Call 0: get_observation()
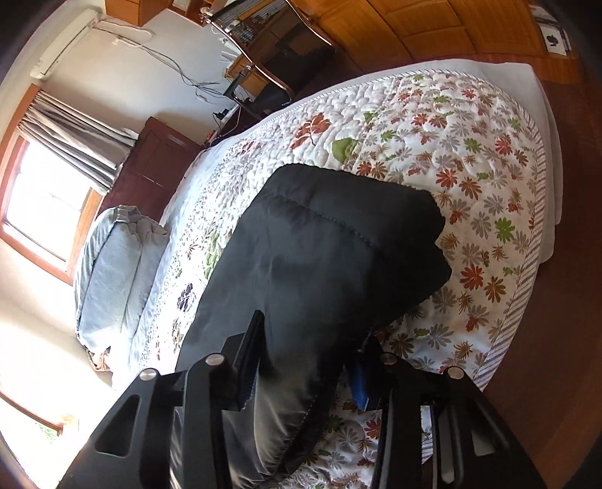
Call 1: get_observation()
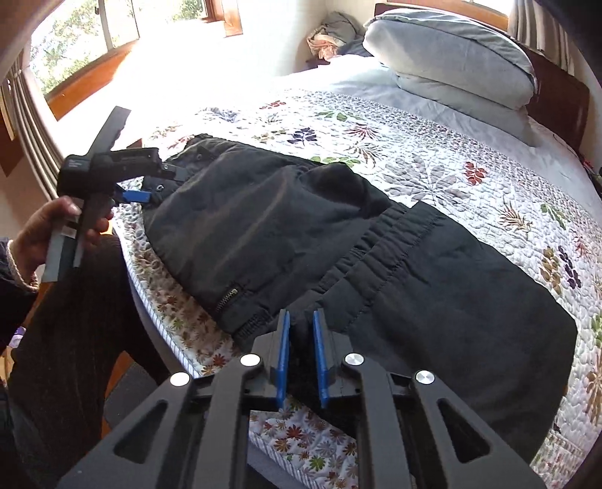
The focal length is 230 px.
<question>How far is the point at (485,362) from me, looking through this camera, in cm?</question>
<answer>11.5 centimeters</answer>
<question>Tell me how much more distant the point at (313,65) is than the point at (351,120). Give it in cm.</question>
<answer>91.7 centimeters</answer>
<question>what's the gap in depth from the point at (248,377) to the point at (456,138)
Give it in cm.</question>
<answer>39.6 centimeters</answer>
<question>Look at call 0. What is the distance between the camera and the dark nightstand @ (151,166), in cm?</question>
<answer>147.8 centimeters</answer>
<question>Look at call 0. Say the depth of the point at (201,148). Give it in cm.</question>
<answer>162.2 centimeters</answer>
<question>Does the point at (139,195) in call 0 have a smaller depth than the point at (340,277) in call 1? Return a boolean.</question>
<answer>false</answer>
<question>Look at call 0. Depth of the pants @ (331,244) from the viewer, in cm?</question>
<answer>10.2 centimeters</answer>
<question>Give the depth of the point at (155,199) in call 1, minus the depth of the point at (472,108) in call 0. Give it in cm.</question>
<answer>17.7 centimeters</answer>
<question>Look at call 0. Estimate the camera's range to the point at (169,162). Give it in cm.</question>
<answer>154.3 centimeters</answer>
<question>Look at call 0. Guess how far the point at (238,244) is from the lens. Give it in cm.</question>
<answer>17.8 centimeters</answer>
